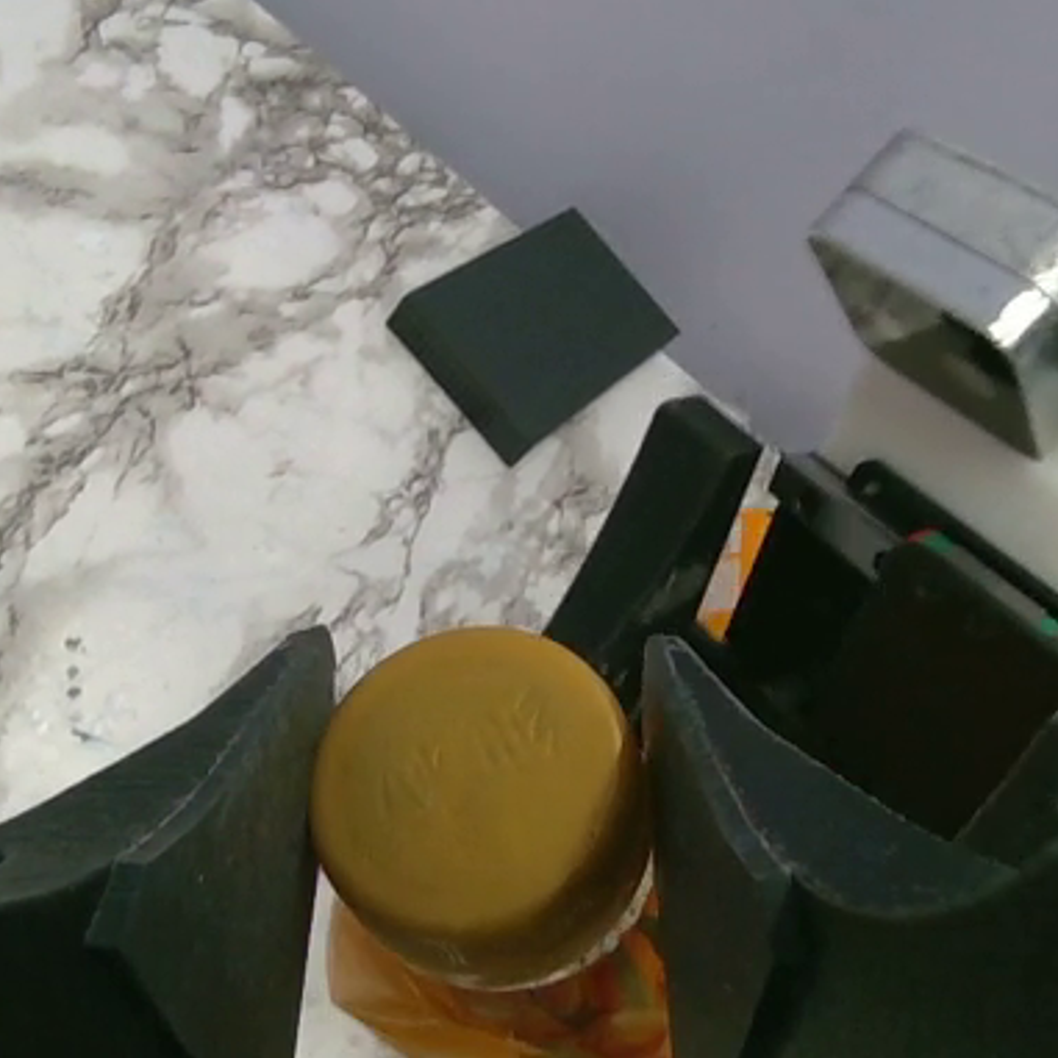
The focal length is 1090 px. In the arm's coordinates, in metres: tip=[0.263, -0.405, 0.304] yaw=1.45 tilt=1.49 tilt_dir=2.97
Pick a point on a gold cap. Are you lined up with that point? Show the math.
Gold cap: pixel (479, 812)
Where the gripper would land if lowered straight down: (61, 1003)
Error right in the image ~ -0.007 m (measured parallel to the ground, though from here the point appears right of the landing spot)
Error up in the image ~ -0.025 m (measured parallel to the ground, though from here the point appears above the landing spot)
Image right, in the arm's axes = (cos(yaw), sin(yaw)) = (cos(1.45), sin(1.45)) = (0.121, 0.993)
Image up, in the arm's axes = (-sin(yaw), cos(yaw)) = (-0.993, 0.121)
Move = error right * image right + error up * image up = -0.007 * (0.121, 0.993) + (-0.025) * (-0.993, 0.121) = (0.024, -0.010) m
Target = tip + move = (0.263, -0.405) + (0.024, -0.010) = (0.287, -0.415) m
Length of the move = sqrt(0.024**2 + (-0.010)**2) = 0.026 m
Lined up (within 0.02 m)? 0.026 >= 0.02, so no
